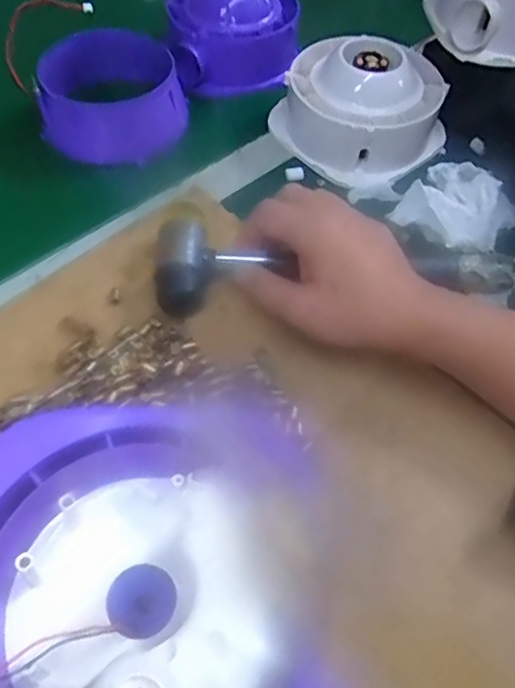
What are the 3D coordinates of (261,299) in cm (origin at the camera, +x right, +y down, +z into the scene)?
(0.3, -2.9, 34.7)

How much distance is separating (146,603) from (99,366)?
15.7 cm

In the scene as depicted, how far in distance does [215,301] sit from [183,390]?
7.6cm

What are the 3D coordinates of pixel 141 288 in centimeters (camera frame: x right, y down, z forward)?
(-8.0, -3.8, 36.5)

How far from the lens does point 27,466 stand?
207 millimetres

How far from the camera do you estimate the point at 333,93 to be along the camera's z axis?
437 millimetres

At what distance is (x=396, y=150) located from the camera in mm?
455

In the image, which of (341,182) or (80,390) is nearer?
(80,390)

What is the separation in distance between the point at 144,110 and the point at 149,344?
239 mm

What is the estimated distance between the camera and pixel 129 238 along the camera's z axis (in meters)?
0.388

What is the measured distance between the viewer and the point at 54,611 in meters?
0.201

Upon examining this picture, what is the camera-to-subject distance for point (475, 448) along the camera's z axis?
12.59 inches

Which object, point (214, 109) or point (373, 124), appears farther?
point (214, 109)

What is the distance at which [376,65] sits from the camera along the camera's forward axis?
431mm

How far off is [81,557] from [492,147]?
44.2 centimetres

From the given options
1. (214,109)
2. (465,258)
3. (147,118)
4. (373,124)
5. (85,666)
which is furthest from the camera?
(214,109)

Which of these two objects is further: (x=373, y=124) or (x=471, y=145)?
(x=471, y=145)

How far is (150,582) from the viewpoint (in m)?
0.215

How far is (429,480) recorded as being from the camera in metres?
0.311

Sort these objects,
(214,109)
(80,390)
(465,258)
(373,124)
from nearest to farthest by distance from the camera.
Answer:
(80,390) → (465,258) → (373,124) → (214,109)

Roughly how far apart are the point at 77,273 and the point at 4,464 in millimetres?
193

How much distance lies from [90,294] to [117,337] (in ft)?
0.136

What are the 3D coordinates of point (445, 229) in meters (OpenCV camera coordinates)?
(0.141, -0.086, 0.398)
